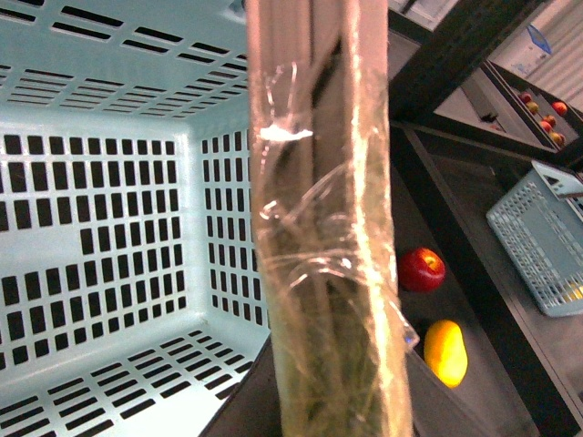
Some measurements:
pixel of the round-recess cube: Not in view.
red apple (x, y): x=421, y=269
